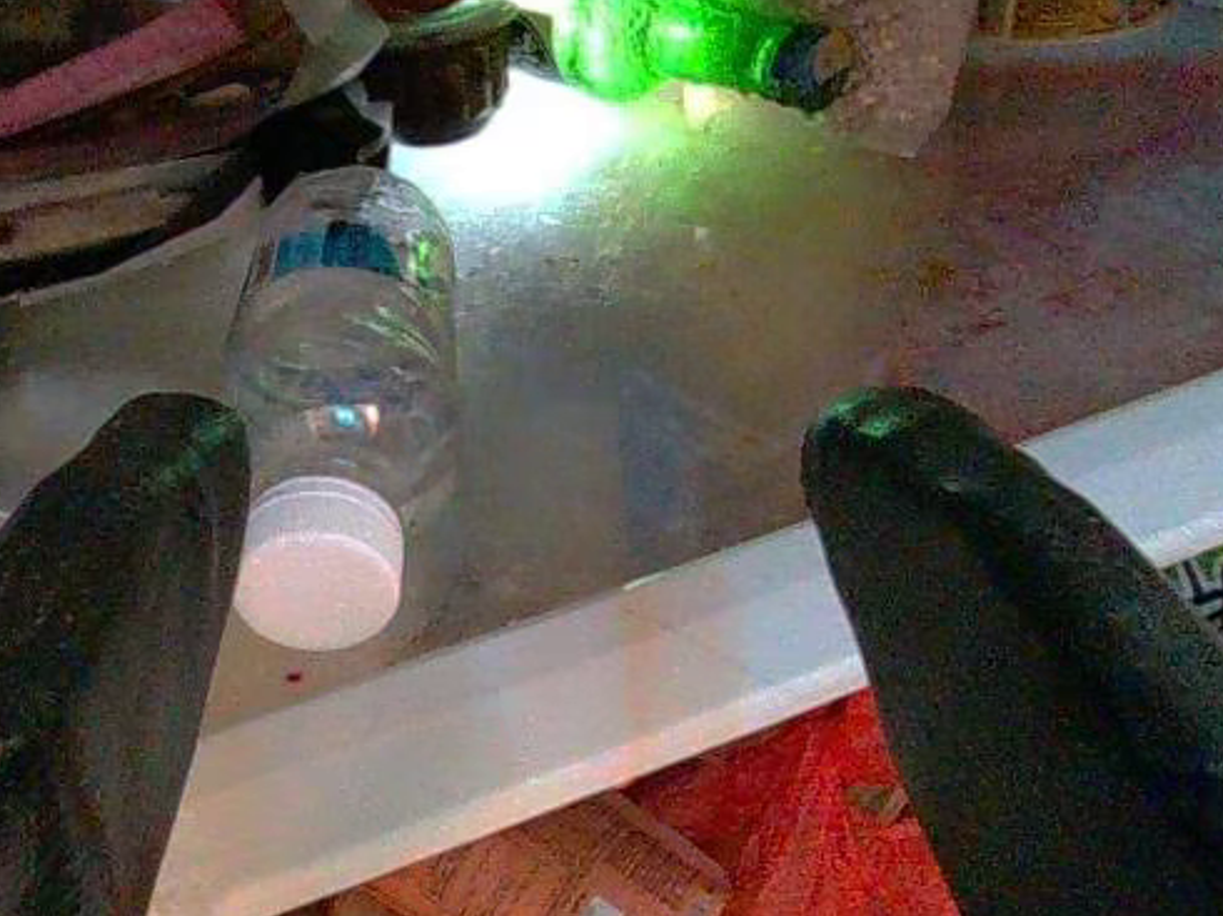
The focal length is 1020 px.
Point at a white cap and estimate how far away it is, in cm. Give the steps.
Pixel: (323, 547)
Opposite edges: (308, 650), (336, 480)
Apparent span = sqrt((336 - 308)^2 + (650 - 480)^2) = 172 px
Real span ≈ 3.2 cm
Distance = focal length * real span / apparent span = 1020 * 3.2 / 172 = 19.0 cm
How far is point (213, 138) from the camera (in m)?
0.334
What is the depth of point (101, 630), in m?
0.065
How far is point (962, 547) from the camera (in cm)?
7.4
